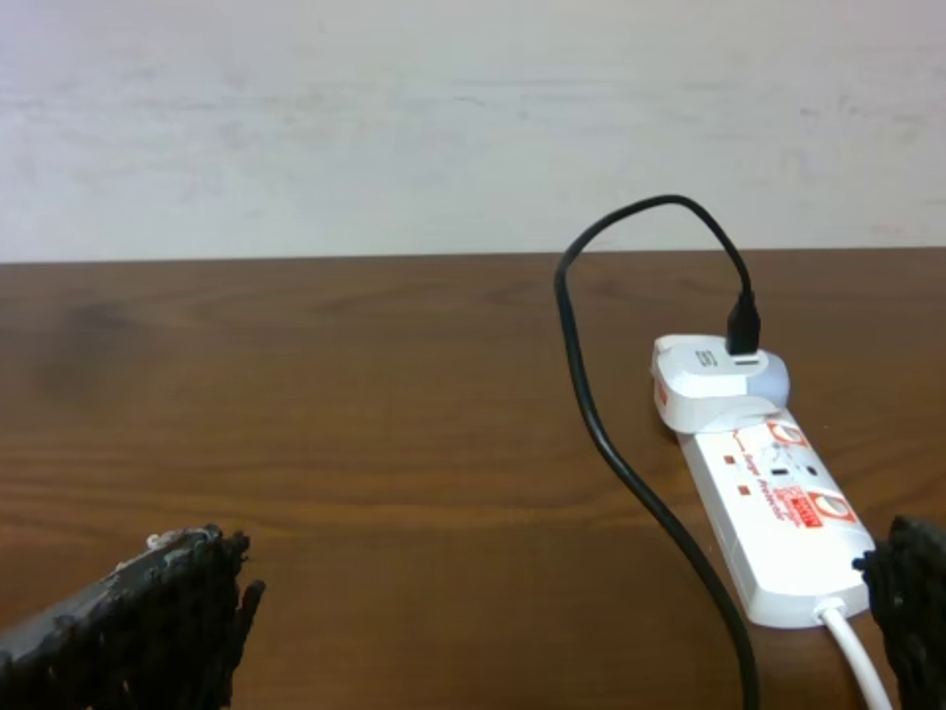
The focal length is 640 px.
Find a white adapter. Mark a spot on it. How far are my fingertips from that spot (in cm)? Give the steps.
Where the fingertips would meet: pixel (540, 586), depth ≈ 9.5 cm
White adapter: pixel (791, 533), depth ≈ 28.7 cm
Forward = object depth − fingertip depth = 28.7 − 9.5 = 19.2 cm
Right of the fingertips ≈ 11.3 cm
Down from the fingertips ≈ 4.7 cm
Straight-line distance = √(forward² + right² + down²) = √(19.2² + 11.3² + 4.7²) = 22.8 cm
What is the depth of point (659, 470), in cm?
35.7
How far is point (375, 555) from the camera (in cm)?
30.7
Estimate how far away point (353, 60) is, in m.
0.53
